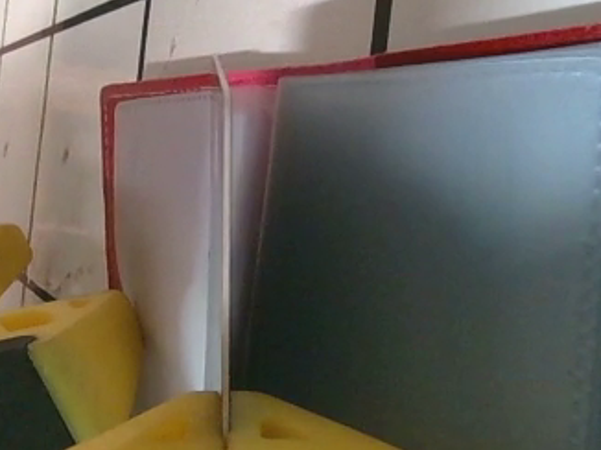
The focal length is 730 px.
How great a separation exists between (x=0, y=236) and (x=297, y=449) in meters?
0.19

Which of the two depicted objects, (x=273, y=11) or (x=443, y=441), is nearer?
(x=443, y=441)

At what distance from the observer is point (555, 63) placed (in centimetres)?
7.5

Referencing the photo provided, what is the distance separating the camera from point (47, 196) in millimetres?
265

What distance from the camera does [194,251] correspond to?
13.8 centimetres

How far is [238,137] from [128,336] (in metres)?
0.06

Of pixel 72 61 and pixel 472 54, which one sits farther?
pixel 72 61

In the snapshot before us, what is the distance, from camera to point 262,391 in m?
0.12

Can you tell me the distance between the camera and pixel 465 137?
0.08 metres

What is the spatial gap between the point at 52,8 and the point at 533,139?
24.8cm

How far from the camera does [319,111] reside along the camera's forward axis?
106 millimetres

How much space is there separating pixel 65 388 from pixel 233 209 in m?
0.05

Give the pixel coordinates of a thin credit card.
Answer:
(223, 251)

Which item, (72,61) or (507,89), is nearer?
(507,89)

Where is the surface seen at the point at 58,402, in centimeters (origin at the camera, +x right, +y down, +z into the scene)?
(-4.7, 3.4, 13.8)

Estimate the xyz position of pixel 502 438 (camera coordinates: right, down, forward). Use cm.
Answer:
(2.1, 2.2, 8.0)

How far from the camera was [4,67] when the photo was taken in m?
0.35

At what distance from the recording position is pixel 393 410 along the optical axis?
94mm
